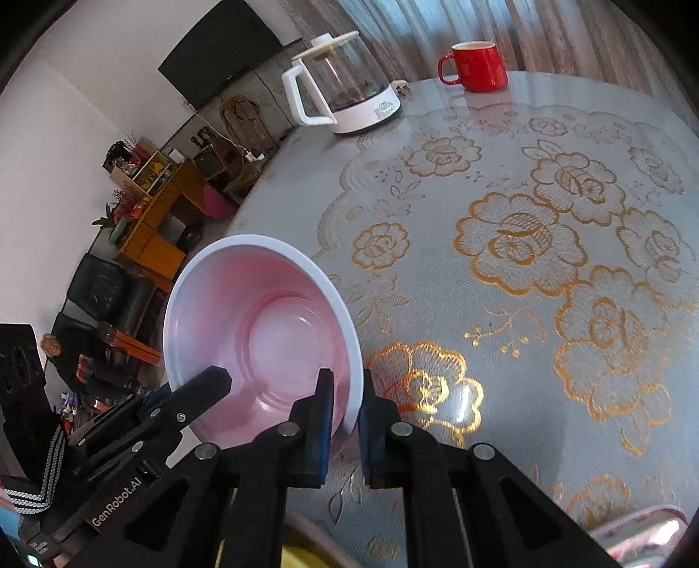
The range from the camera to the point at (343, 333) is 3.8 in.
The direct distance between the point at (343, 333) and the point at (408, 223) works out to 7.2 in.
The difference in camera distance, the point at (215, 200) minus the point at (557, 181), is 84.2 in.
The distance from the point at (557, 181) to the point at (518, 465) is 10.0 in.
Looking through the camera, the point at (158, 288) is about 91.0 in away.
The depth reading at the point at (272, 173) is 18.1 in.
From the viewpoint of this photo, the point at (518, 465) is 4.5 in away.
